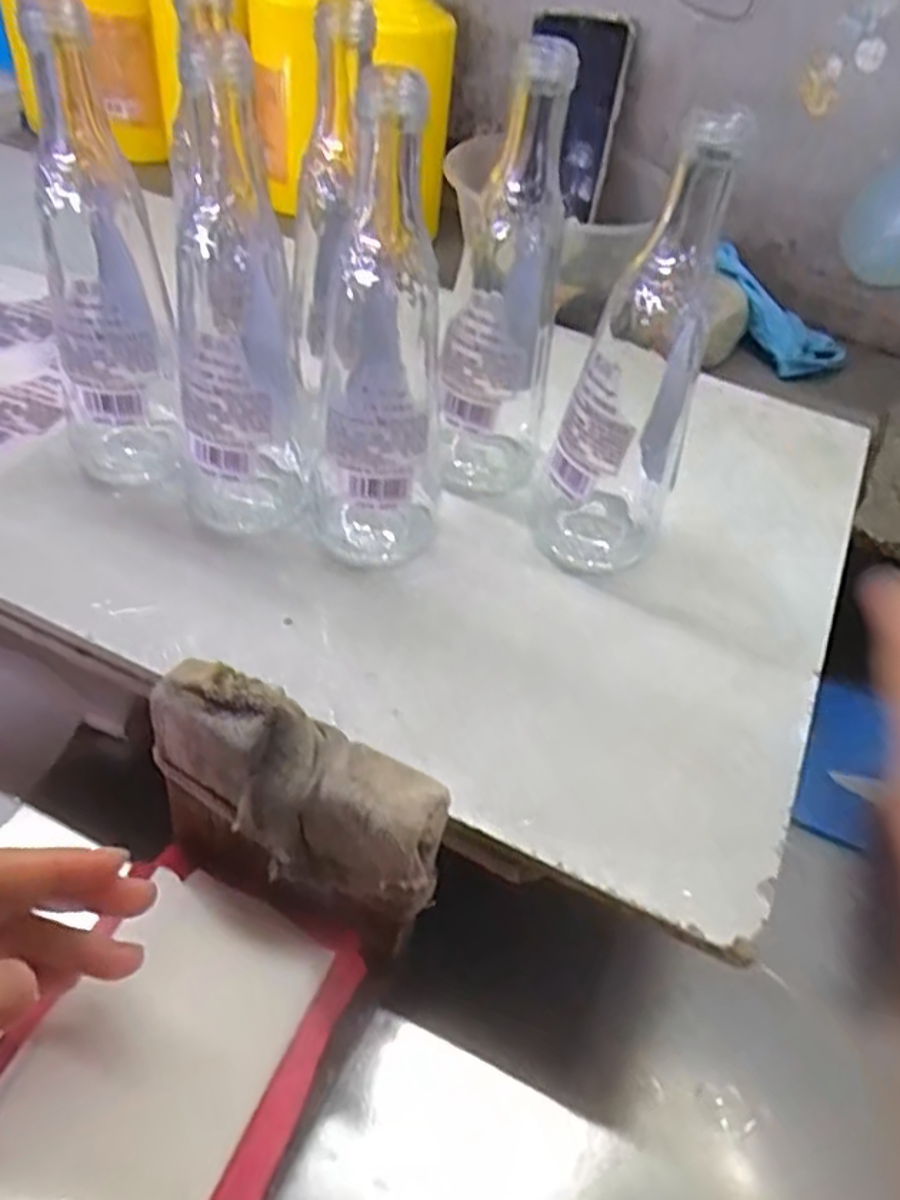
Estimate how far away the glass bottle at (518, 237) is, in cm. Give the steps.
Opposite edges: (533, 35), (478, 496)
Physical size ≈ 23.0 cm
Size in the image = √((533 - 478)² + (496 - 35)²) = 464 px
Focal length ≈ 840 px
Depth = focal length × physical size / size in the image = 840 × 23.0 / 464 = 41.6 cm
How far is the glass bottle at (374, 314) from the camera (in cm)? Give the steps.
Opposite edges: (377, 66), (374, 564)
Physical size ≈ 22.1 cm
Size in the image = √((377 - 374)² + (564 - 66)²) = 498 px
Depth = focal length × physical size / size in the image = 840 × 22.1 / 498 = 37.3 cm
